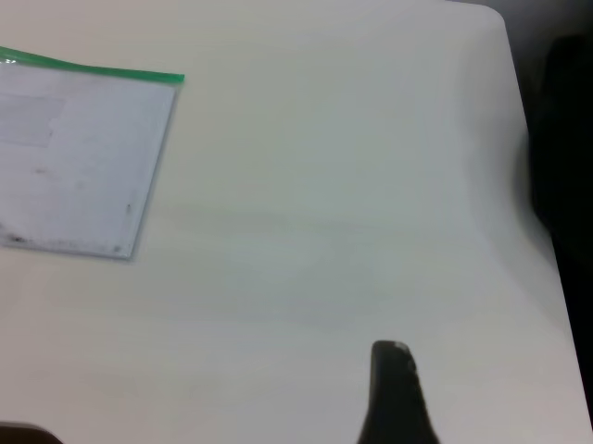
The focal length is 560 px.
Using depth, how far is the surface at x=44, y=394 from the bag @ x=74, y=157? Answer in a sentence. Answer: Taking depth into account, the surface at x=44, y=394 and the bag @ x=74, y=157 are 226 mm apart.
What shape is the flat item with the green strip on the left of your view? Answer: The part that can be seen looks rectangular.
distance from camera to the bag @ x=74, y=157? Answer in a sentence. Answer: Along the camera's viewing axis, the bag @ x=74, y=157 is 545 mm out.
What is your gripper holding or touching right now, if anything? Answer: Nothing that can be seen
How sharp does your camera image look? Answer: Somewhat soft
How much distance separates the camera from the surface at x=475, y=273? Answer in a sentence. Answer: The distance between the lens and the surface at x=475, y=273 is 525 mm.
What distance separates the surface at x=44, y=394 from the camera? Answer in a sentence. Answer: In this image, the depth of the surface at x=44, y=394 is roughly 433 mm.
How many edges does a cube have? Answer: Twelve edges
